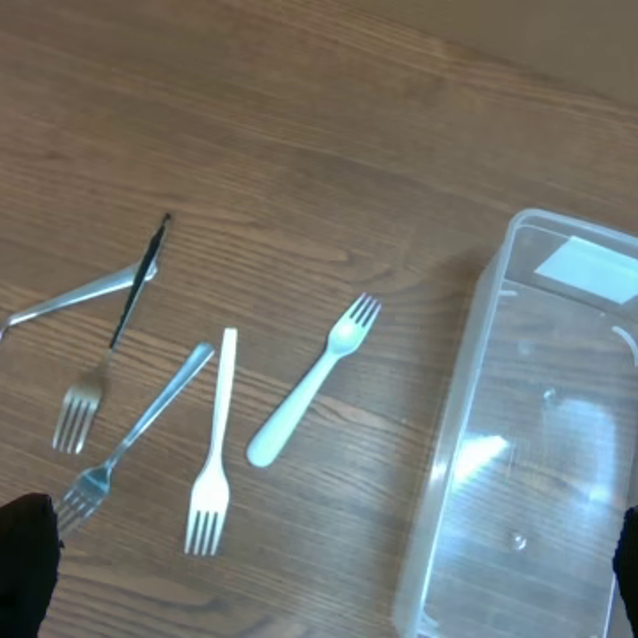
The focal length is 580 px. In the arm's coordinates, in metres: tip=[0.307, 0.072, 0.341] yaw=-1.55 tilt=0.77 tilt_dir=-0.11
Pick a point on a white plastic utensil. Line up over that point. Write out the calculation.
White plastic utensil: pixel (348, 334)
Spot straight below the gripper: (276, 505)
Gap right in the picture ≈ 0.053 m
Gap up in the picture ≈ 0.133 m
Picture right, in the arm's axes = (cos(yaw), sin(yaw)) = (cos(-1.55), sin(-1.55)) = (0.021, -1.000)
Picture up, in the arm's axes = (-sin(yaw), cos(yaw)) = (1.000, 0.021)
Move = gap right × picture right + gap up × picture up = 0.053 × (0.021, -1.000) + 0.133 × (1.000, 0.021) = (0.134, -0.050) m
Target = tip + move = (0.307, 0.072) + (0.134, -0.050) = (0.441, 0.022) m
Distance to move = √(0.134² + (-0.050)²) = 0.143 m
Lined up already (within 0.02 m)? 0.143 ≥ 0.02, so no
